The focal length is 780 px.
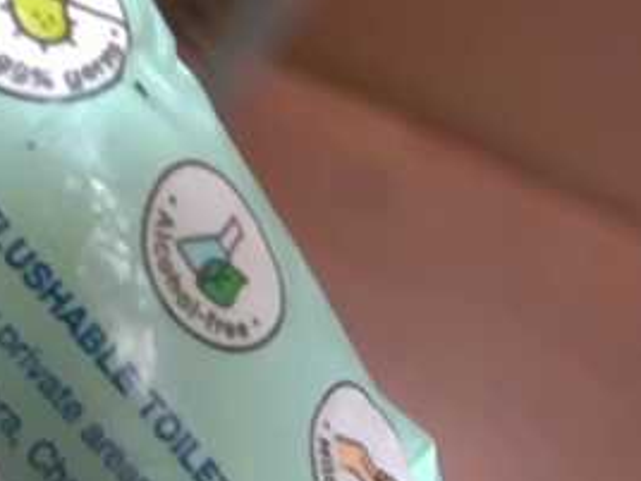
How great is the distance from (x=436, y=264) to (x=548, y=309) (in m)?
0.090

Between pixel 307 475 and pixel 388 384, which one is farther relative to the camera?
pixel 388 384

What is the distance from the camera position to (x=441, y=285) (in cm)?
60.5

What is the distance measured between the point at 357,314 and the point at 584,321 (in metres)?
0.176

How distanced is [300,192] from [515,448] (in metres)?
0.242

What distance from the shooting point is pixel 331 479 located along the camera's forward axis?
0.244 feet

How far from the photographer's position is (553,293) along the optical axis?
0.627m

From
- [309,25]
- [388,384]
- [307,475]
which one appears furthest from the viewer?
[309,25]

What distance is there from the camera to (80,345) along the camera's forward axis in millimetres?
61

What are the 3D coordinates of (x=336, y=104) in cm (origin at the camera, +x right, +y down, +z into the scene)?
(0.9, -10.9, 65.5)

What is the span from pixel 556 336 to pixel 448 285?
0.087 m

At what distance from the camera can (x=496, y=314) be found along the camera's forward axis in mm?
606

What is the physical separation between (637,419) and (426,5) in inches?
13.01

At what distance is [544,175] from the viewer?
26.10 inches

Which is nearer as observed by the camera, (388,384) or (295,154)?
(388,384)

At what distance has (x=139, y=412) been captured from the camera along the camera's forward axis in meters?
0.062

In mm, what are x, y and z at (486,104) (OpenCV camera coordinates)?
(120, -100, 625)

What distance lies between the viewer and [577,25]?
1.795 ft

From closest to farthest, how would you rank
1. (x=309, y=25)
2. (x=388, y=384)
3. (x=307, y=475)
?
(x=307, y=475) < (x=388, y=384) < (x=309, y=25)

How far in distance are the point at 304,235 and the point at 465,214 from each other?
131 mm

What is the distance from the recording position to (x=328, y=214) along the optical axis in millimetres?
609

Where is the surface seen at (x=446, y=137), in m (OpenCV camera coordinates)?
(0.097, -0.081, 0.664)
